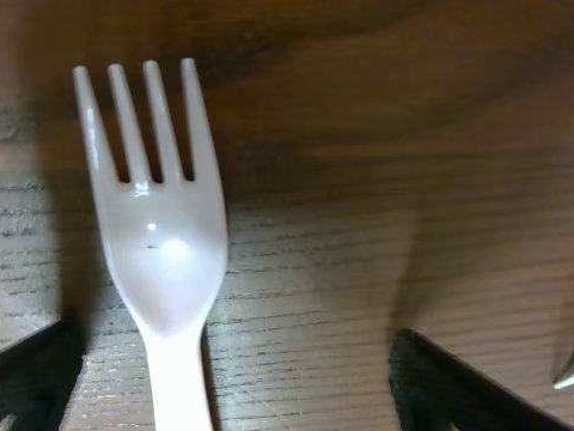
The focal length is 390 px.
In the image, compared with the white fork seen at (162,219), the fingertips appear lower.
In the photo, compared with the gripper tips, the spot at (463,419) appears lower.
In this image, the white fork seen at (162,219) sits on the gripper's left.
